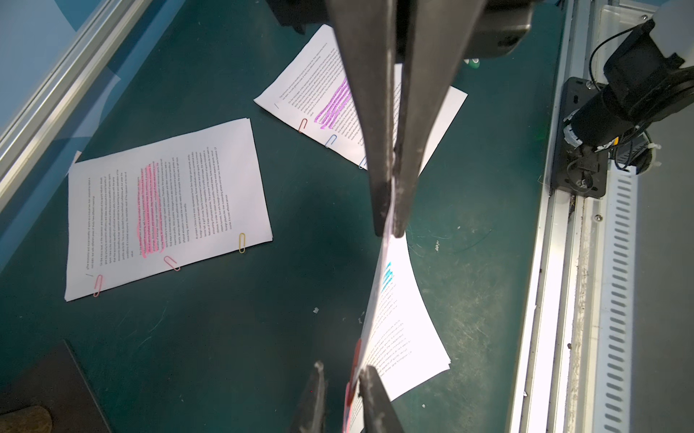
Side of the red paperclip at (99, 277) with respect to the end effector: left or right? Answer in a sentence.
The side of the gripper that the red paperclip at (99, 277) is on is the left.

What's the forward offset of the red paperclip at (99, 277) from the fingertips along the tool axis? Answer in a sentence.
In the gripper's forward direction, the gap from the tips to the red paperclip at (99, 277) measures 21.6 cm.

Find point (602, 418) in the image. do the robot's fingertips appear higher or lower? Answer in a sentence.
In the image, the robot's fingertips appear higher than point (602, 418).

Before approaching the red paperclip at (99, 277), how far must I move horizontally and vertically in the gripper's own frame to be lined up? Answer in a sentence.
The alignment correction needed for the red paperclip at (99, 277) in the tool frame is 33.9 cm left and 11.2 cm down.

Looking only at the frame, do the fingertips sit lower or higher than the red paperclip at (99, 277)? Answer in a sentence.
In the frame, the fingertips appear lower than the red paperclip at (99, 277).

